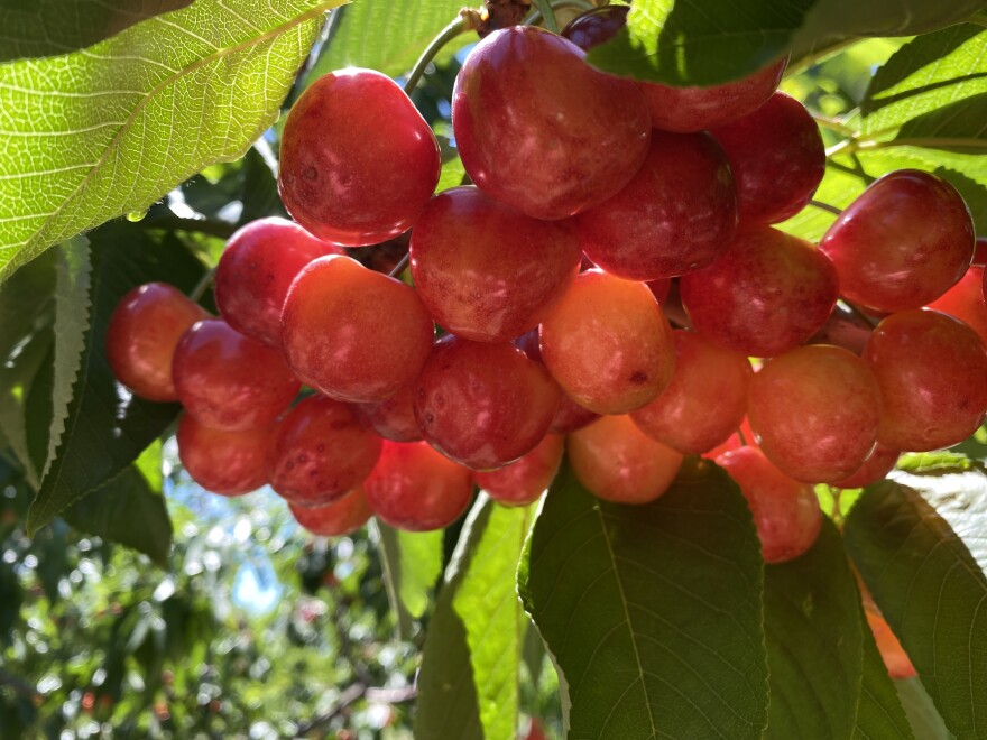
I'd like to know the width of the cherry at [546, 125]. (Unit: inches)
approximately 0.9 in
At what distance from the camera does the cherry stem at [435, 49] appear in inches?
approximately 8.2 in
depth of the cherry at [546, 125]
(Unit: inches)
approximately 6.5 in
